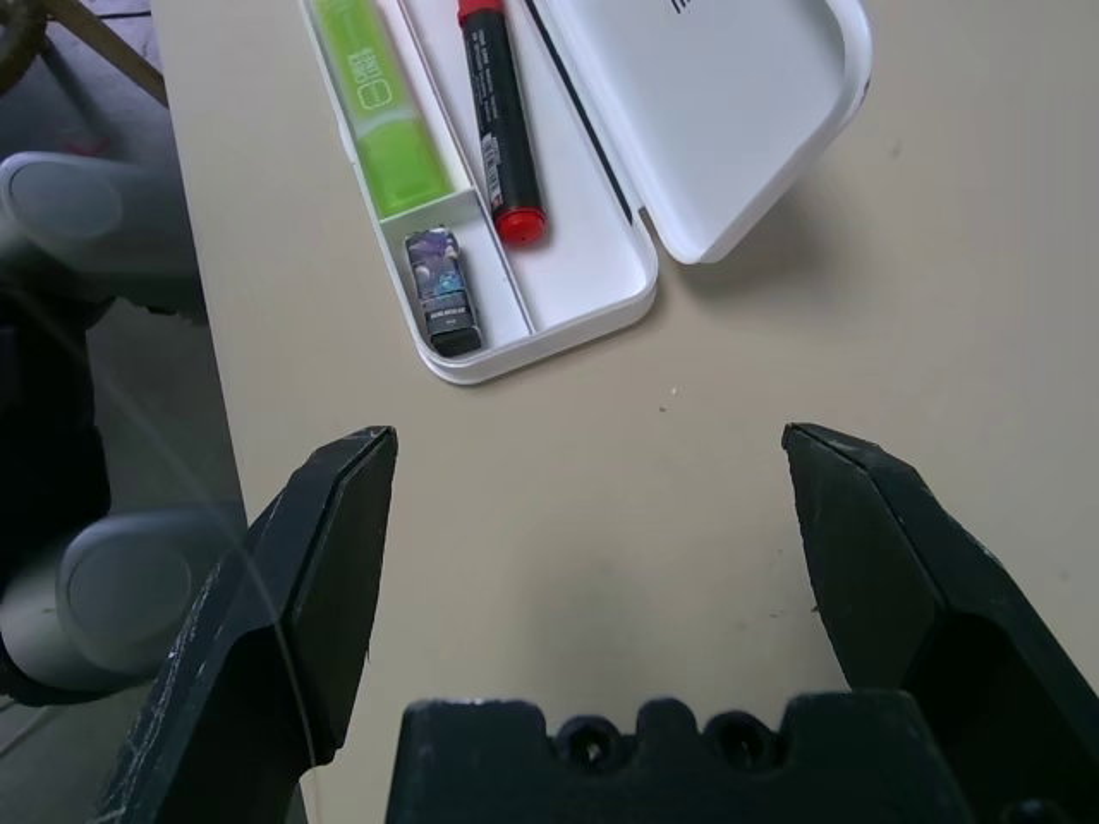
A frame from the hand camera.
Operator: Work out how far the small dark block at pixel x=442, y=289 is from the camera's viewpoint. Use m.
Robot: 0.227 metres
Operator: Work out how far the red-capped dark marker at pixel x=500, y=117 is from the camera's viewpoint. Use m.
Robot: 0.242 metres
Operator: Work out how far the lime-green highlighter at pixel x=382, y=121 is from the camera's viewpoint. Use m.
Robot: 0.248 metres
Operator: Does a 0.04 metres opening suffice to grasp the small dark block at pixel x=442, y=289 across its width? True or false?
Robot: true
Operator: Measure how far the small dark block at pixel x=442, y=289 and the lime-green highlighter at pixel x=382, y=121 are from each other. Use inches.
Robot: 2.9 inches
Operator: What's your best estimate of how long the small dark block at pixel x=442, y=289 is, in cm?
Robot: 4.5 centimetres
